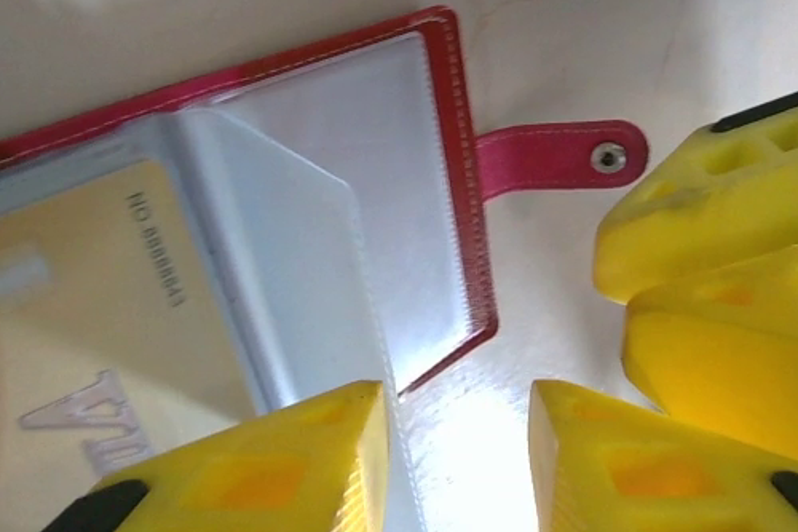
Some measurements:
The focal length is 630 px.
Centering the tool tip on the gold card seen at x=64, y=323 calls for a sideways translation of 7 cm to the left.
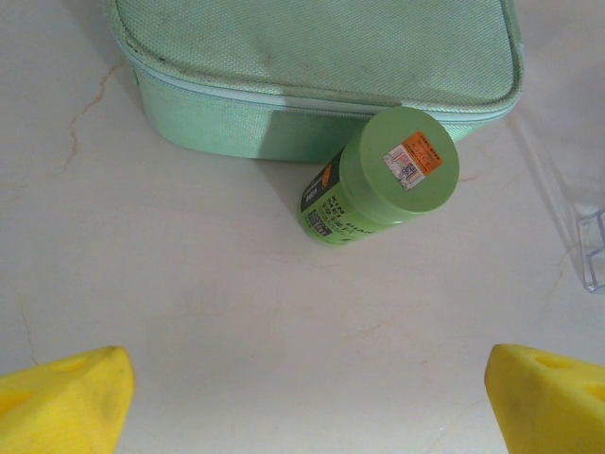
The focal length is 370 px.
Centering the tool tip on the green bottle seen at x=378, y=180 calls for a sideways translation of 3 cm to the right.
